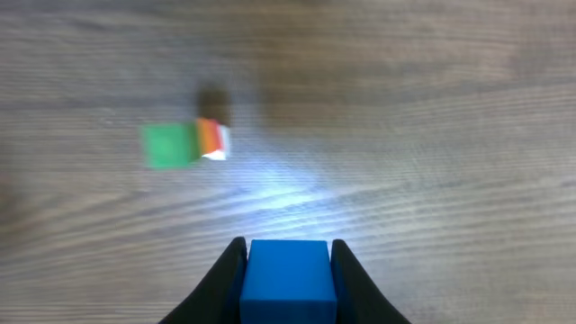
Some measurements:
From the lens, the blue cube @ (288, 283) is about 74 mm away.
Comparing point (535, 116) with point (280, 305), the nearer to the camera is point (280, 305).
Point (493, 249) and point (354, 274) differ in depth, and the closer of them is point (354, 274).
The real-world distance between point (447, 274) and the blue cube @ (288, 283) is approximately 285 mm.
